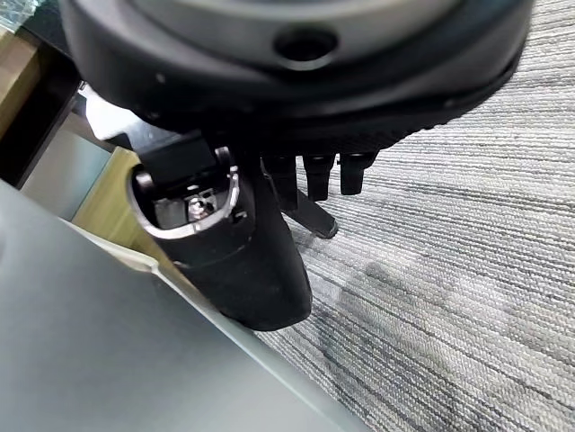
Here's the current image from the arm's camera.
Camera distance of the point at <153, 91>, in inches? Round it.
~2 inches
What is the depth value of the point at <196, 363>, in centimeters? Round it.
~8 centimeters
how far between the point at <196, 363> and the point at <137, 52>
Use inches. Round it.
~3 inches
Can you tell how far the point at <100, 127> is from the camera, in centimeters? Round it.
~7 centimeters
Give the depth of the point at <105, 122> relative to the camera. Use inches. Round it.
~3 inches
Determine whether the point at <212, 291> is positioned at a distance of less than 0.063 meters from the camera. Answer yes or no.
No
